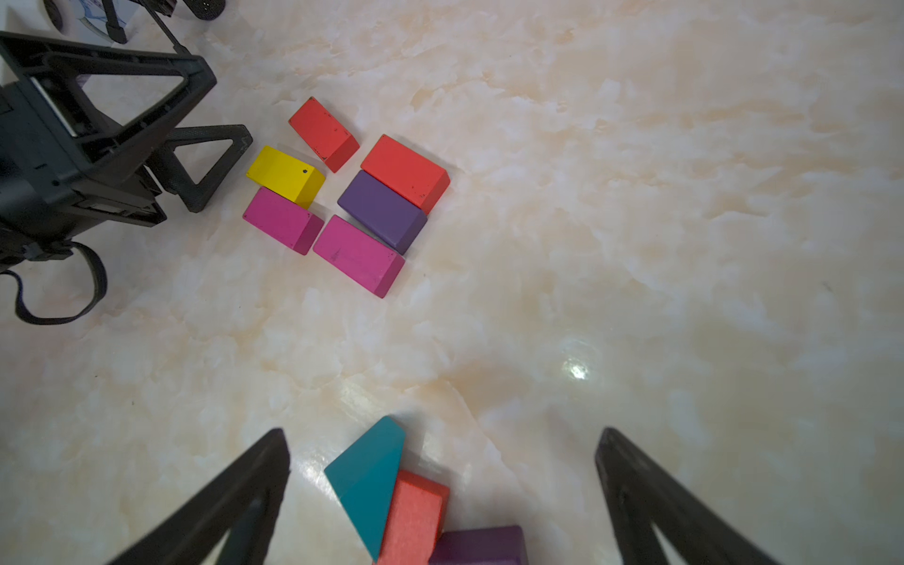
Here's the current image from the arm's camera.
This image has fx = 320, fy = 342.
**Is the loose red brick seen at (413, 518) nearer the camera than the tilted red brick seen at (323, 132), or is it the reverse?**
loose red brick

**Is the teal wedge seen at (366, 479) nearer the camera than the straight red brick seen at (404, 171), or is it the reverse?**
teal wedge

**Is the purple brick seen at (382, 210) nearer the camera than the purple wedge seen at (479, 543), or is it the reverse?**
purple wedge

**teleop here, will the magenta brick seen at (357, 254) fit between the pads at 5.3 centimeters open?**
Yes

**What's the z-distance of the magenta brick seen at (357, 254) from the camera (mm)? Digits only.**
210

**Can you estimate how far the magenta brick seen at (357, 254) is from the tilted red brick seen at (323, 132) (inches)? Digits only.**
4.1

